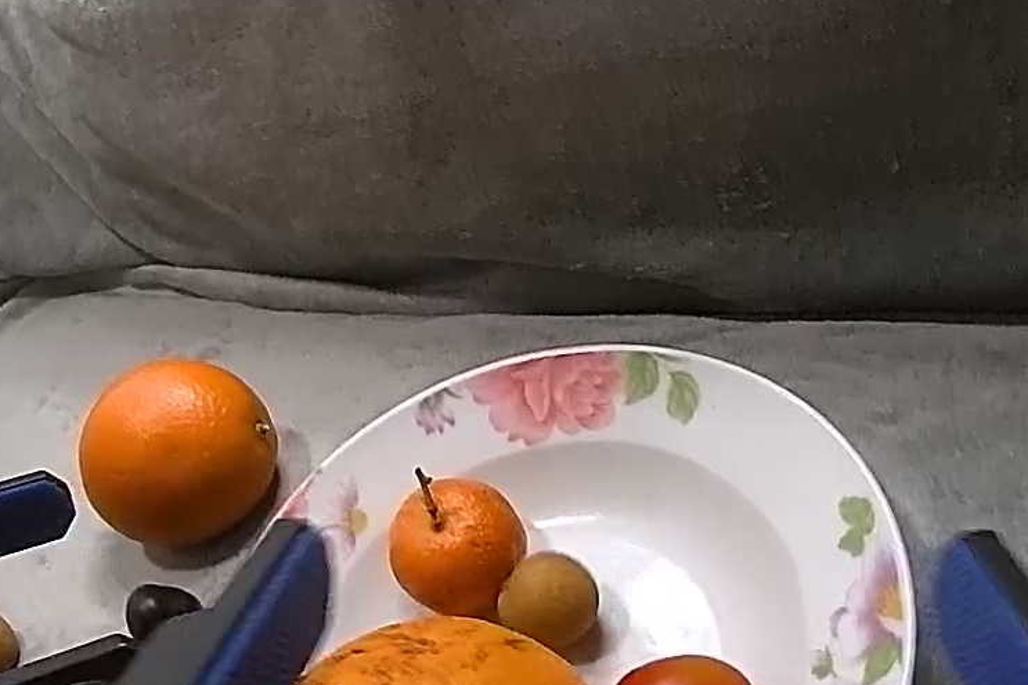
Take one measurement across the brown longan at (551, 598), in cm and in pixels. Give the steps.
Actual size ≈ 2.5 cm
Edge pixels: (509, 577), (599, 622)
Size in the image = √((599 − 509)² + (622 − 577)²) = 101 px
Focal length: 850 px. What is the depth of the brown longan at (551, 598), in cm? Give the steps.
Depth = focal length × actual size / size in the image = 850 × 2.5 / 101 = 21.0 cm
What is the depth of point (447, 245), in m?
0.324
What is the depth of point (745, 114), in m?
0.248
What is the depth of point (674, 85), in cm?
24.7
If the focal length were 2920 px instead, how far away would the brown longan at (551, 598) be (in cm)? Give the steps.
Depth = focal length × actual size / size in the image = 2920 × 2.5 / 101 = 72.3 cm
